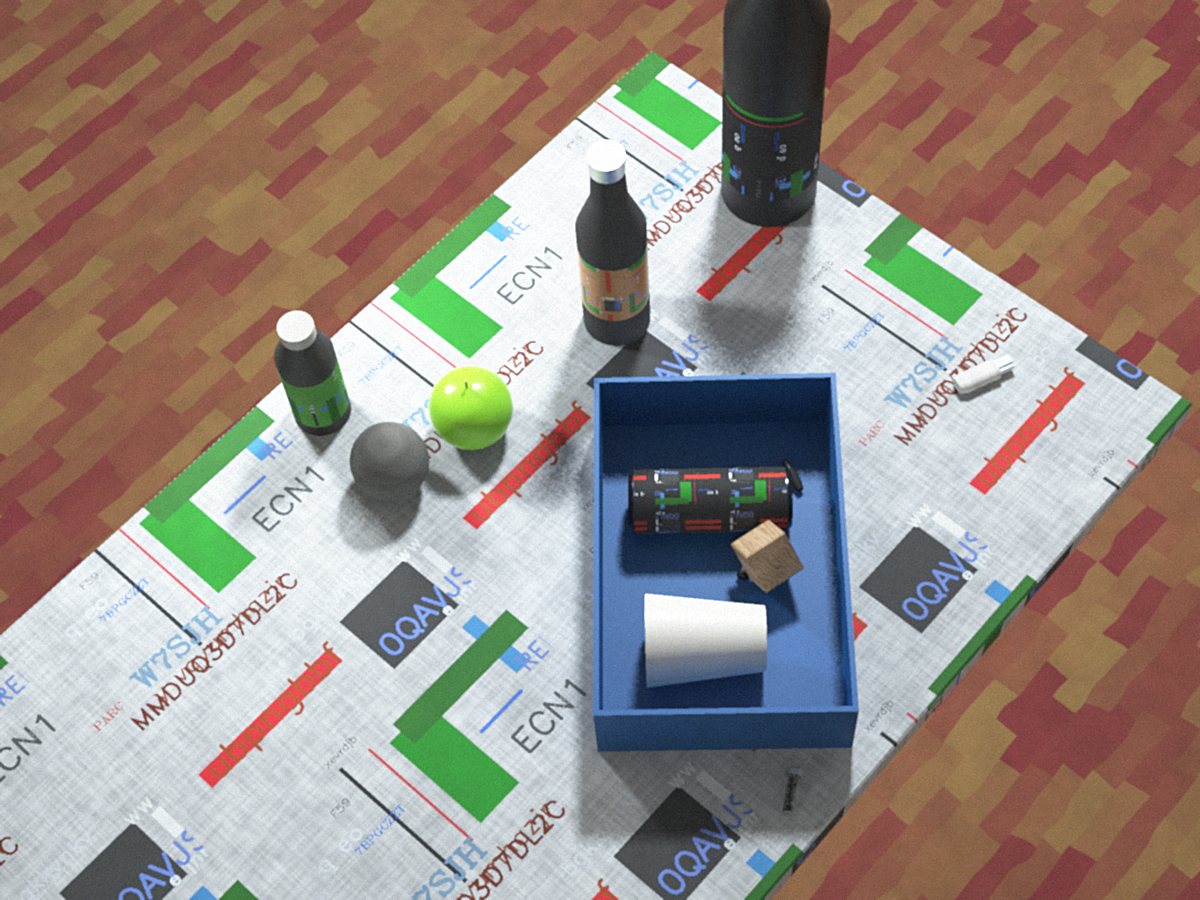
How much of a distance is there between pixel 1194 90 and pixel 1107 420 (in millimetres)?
1538

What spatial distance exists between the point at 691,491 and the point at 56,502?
143.7cm

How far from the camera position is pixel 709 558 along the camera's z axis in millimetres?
1642

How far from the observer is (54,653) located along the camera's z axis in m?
1.629

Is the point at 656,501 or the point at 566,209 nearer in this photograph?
the point at 656,501

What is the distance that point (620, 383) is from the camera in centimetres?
164.9

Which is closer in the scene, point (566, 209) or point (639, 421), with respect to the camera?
point (639, 421)

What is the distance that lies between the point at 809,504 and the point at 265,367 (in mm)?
1394

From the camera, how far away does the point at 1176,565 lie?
265.8cm

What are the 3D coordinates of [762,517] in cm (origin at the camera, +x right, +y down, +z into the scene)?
(13.2, 5.5, 161.5)

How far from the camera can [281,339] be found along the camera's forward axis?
1.617 meters

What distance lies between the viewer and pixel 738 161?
5.727 ft

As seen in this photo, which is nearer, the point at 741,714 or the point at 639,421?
the point at 741,714

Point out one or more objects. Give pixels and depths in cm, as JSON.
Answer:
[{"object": "cup", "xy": [702, 639], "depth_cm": 153.5}, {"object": "bottle", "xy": [612, 252], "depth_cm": 163.2}]

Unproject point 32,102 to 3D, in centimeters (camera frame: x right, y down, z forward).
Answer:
(-90.0, -55.1, 314.8)

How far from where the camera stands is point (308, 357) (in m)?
1.630

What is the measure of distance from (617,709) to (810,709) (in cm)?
16.8

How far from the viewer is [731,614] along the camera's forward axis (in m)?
1.545
